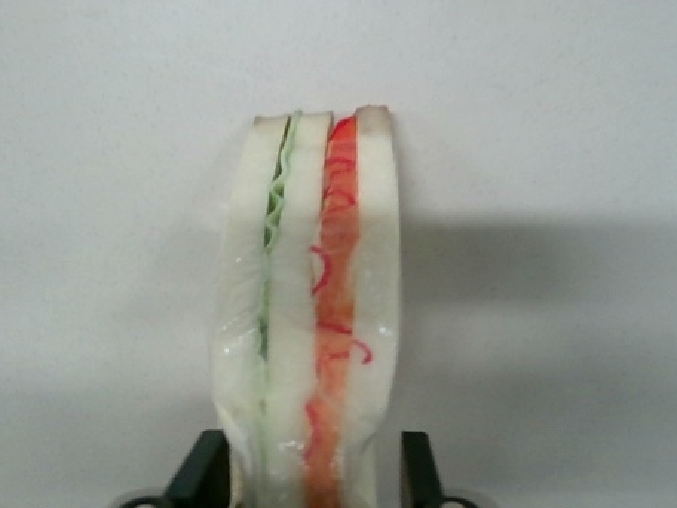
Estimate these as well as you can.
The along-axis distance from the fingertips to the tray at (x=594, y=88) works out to 45 mm.
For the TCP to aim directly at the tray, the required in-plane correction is 90 mm to the right and 108 mm up.
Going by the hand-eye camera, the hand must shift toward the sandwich up.
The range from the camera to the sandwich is 140 mm.
